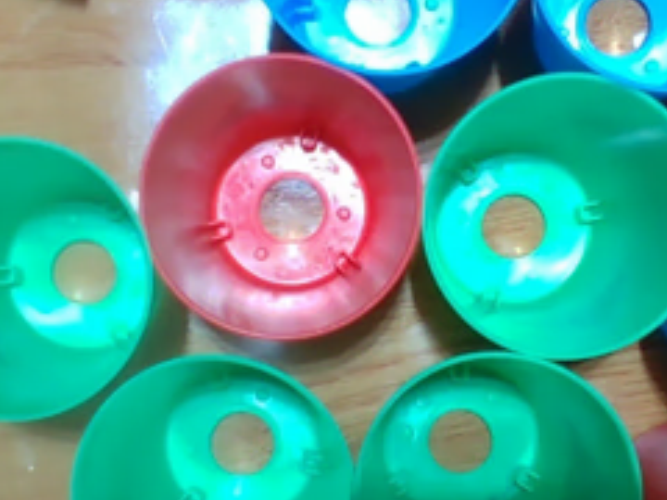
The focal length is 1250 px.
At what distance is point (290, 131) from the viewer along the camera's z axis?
41.9 cm

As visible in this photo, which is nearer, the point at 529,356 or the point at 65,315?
the point at 529,356

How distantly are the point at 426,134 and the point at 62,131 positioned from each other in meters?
0.124

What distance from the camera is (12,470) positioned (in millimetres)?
426

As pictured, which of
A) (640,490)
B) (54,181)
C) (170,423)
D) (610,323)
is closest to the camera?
(640,490)

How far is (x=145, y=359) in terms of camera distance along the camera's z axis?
1.392 ft

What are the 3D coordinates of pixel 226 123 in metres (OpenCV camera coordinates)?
(-0.032, -0.038, 0.381)

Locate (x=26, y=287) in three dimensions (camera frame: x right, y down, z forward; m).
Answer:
(-0.104, 0.013, 0.423)

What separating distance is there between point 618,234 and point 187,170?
0.453 ft

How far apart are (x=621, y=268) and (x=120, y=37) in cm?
18.2

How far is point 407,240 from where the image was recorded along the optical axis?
13.47 inches

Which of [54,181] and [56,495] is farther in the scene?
[56,495]

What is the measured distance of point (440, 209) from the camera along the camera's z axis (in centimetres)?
42.0

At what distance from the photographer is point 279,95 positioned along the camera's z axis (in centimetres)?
37.3

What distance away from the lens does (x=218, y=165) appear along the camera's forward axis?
0.408 meters

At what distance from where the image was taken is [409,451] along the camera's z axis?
16.59 inches

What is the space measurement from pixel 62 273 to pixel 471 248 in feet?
0.456

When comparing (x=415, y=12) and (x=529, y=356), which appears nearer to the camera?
(x=529, y=356)

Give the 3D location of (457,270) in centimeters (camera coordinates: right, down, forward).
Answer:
(4.2, 0.7, 42.5)

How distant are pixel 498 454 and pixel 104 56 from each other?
0.190 meters

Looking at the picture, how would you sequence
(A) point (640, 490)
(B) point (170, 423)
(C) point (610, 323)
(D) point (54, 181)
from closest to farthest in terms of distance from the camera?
(A) point (640, 490) < (C) point (610, 323) < (D) point (54, 181) < (B) point (170, 423)

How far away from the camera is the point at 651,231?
0.375 m

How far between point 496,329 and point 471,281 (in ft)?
0.125
